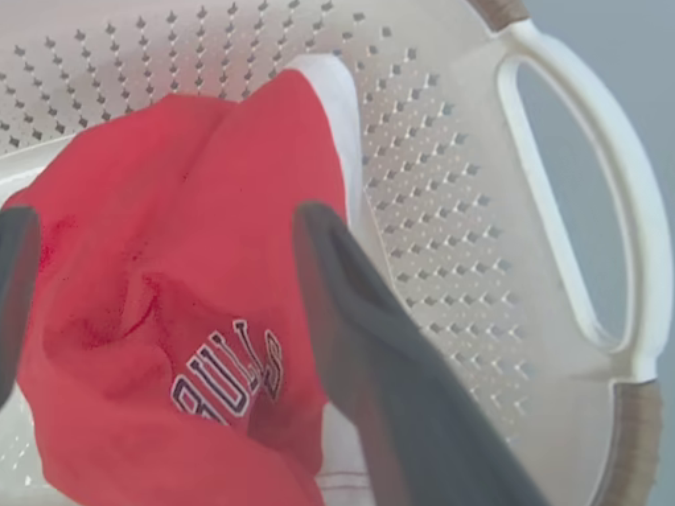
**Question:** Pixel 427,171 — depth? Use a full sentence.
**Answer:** The camera is separated from pixel 427,171 by 11.5 inches.

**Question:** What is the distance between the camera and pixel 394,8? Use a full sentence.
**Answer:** The distance from the camera to pixel 394,8 comes out to 9.8 inches.

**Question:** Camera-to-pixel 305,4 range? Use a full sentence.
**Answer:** From the lens, pixel 305,4 is about 9.9 inches away.

